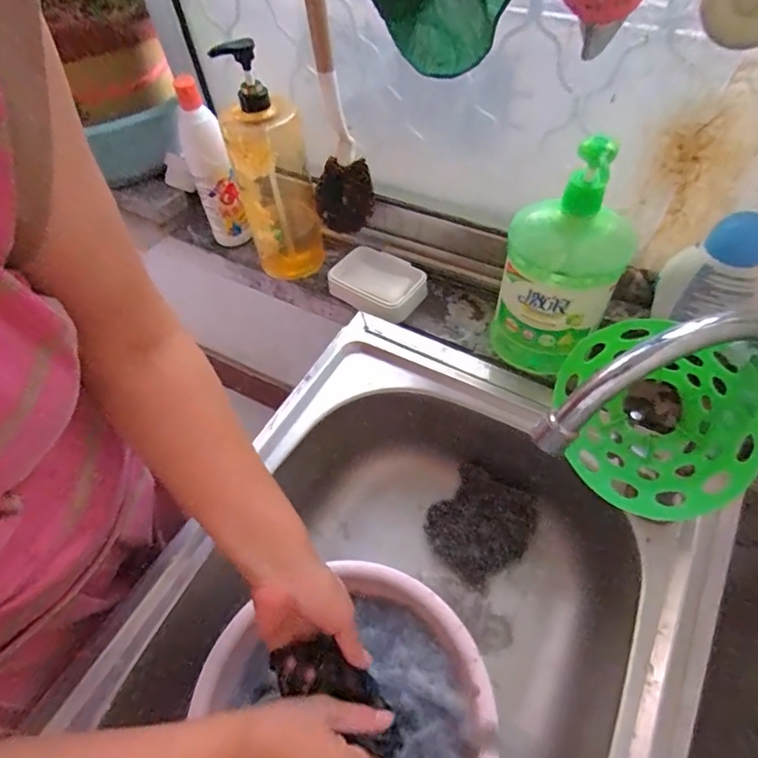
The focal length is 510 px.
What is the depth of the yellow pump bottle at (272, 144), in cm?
65.8
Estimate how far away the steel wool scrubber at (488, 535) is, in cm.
64.0
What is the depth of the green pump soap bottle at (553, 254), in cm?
53.2
